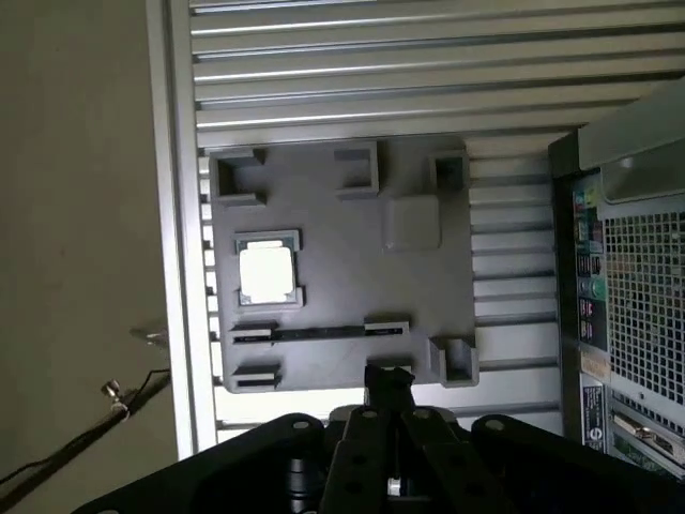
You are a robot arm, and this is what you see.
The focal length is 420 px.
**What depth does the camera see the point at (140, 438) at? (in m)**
1.22

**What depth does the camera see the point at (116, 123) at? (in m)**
1.20

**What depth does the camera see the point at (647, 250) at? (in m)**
0.26

